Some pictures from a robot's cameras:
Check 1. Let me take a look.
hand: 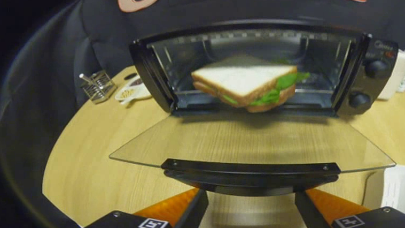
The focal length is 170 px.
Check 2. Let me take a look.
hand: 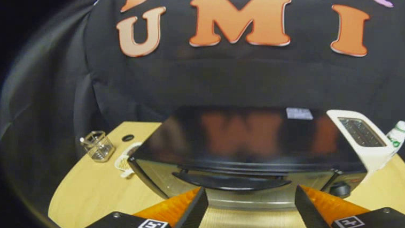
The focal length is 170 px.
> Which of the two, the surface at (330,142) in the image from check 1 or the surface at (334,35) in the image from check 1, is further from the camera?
The surface at (330,142) in the image from check 1 is further away.
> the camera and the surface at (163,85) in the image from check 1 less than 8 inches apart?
No
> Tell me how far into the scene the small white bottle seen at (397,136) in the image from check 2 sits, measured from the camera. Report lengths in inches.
Somewhere near 9.2 inches.
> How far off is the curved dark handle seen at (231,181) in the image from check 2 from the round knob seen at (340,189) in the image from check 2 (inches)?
My estimate is 6.4 inches.
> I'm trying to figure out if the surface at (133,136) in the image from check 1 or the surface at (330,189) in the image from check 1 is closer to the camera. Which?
Should be the surface at (330,189) in the image from check 1.
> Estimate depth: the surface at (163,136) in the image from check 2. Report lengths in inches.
Looks like 12.7 inches.
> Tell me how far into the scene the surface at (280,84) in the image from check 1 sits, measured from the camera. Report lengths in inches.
It's about 8.0 inches away.
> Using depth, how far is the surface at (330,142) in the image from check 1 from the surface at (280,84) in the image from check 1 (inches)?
Approximately 5.6 inches.
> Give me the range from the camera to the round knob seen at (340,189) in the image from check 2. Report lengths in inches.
Roughly 6.6 inches from the viewpoint.
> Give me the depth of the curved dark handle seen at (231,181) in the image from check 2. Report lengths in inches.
Roughly 8.3 inches from the viewpoint.
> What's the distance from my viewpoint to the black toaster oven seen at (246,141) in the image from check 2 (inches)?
10.6 inches.
